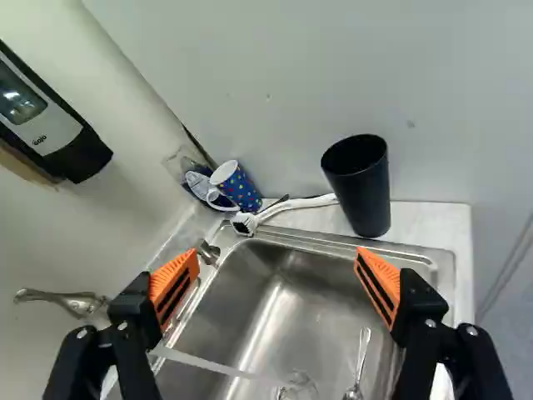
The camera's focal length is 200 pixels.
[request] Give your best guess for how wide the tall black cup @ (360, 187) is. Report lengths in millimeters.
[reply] Something like 80mm.
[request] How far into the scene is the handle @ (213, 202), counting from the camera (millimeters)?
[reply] The depth is 544mm.
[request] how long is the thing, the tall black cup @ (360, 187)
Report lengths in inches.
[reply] Maybe 6.9in.
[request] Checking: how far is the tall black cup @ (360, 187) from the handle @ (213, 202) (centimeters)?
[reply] Around 39.4cm, point to point.
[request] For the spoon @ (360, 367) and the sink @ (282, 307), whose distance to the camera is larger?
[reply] It's the sink.
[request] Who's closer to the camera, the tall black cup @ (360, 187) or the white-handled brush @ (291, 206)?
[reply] The tall black cup is in front.
